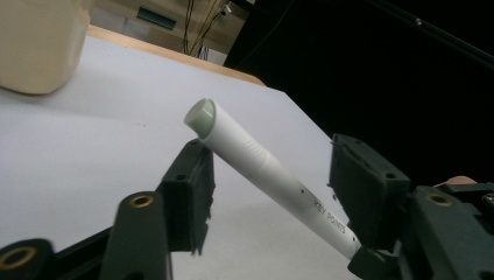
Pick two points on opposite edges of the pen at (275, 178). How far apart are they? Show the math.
Actual span ≈ 1.2 cm
Edges: (263, 192), (285, 168)
Span in the image = √((285 − 263)² + (192 − 168)²) = 33 px
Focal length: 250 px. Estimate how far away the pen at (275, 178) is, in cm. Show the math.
Depth = focal length × actual span / span in the image = 250 × 1.2 / 33 = 9.1 cm
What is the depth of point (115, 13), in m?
1.267
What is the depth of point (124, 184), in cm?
19.0
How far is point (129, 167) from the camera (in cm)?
20.6
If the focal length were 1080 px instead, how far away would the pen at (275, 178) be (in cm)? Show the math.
Depth = focal length × actual span / span in the image = 1080 × 1.2 / 33 = 39.3 cm
